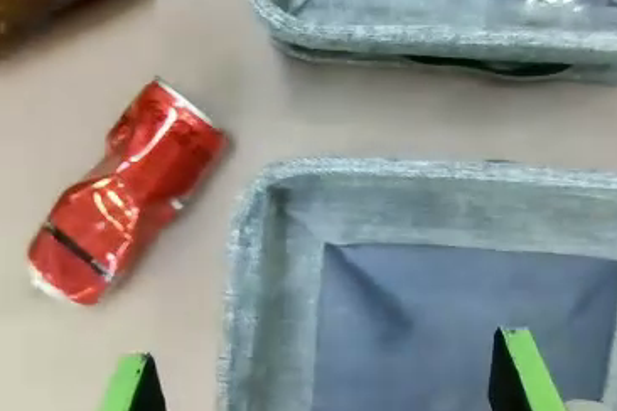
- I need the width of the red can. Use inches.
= 1.9
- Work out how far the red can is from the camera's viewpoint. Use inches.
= 11.6
